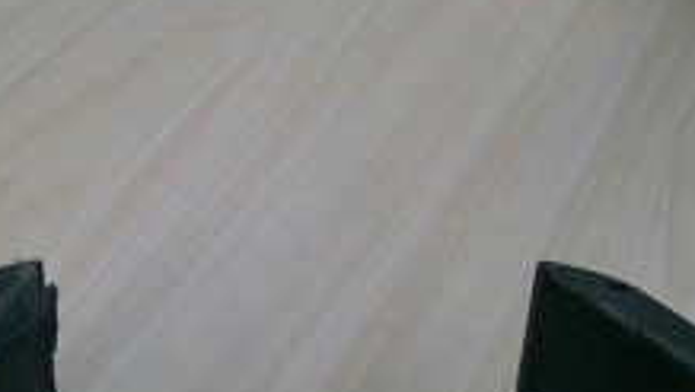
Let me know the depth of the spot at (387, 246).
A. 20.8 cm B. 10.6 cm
A
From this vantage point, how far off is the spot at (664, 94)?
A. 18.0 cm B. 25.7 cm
B
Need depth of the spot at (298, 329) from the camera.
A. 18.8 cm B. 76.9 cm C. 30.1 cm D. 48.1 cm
A
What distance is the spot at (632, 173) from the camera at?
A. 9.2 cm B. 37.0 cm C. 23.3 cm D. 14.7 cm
C
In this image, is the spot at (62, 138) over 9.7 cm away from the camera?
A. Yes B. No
A
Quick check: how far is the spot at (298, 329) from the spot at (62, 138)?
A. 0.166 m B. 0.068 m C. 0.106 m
C
